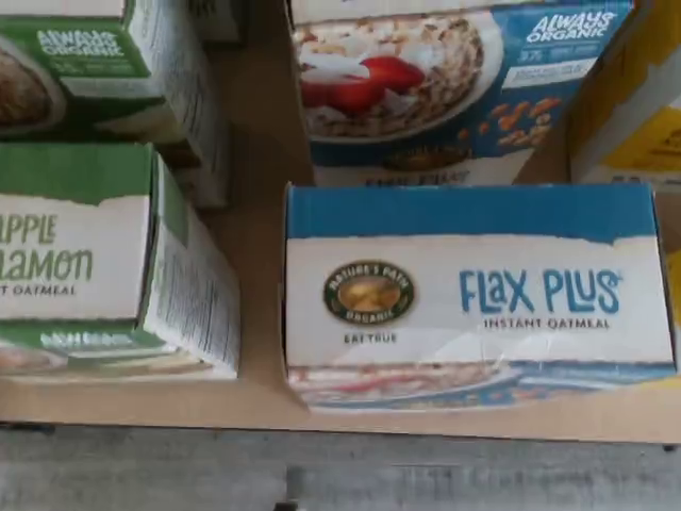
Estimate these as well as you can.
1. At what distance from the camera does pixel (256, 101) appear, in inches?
It's roughly 17.3 inches from the lens.
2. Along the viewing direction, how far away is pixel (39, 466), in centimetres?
Close to 46.6 centimetres.
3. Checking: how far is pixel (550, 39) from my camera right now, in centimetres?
Somewhere near 24.9 centimetres.
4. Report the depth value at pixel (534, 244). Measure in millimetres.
Roughly 210 millimetres from the viewpoint.
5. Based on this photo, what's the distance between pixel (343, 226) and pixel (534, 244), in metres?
Looks like 0.063 metres.
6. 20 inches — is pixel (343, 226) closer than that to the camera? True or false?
True
